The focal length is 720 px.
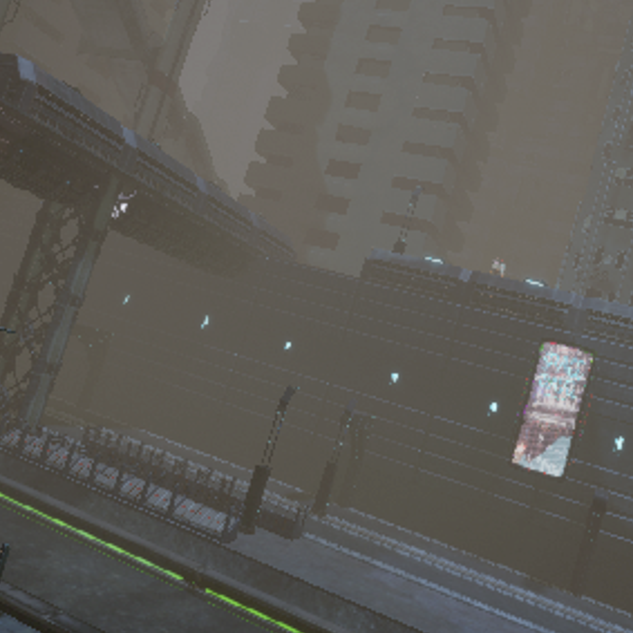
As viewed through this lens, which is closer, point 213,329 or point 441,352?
point 441,352

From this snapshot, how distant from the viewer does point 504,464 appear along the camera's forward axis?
35.8m

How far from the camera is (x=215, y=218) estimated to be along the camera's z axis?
124 ft

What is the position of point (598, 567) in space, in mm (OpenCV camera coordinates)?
(13342, 11713, 33610)

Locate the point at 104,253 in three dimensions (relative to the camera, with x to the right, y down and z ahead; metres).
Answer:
(-13.69, -4.19, 47.21)

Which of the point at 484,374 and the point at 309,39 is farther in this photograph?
the point at 309,39

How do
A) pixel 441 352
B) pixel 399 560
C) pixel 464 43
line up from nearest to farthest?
pixel 399 560, pixel 441 352, pixel 464 43

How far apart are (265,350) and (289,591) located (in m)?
19.9

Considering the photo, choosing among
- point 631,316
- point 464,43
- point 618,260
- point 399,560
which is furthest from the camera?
point 464,43

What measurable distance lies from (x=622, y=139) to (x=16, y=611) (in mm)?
47908

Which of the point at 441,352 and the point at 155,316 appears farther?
the point at 155,316

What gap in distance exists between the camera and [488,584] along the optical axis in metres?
30.4

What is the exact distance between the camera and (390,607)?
920 inches

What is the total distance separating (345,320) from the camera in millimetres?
40204

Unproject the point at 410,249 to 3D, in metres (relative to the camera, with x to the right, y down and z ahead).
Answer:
(7.35, -5.25, 54.45)

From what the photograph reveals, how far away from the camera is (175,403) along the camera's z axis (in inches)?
1715

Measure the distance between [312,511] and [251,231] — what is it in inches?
631

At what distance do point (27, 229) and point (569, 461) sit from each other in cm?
3788

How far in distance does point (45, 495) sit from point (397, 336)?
19685 millimetres

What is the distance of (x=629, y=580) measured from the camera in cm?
3303

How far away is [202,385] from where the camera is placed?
42.8 m

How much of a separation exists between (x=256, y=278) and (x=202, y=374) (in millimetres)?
6519

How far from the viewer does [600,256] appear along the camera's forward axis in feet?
162
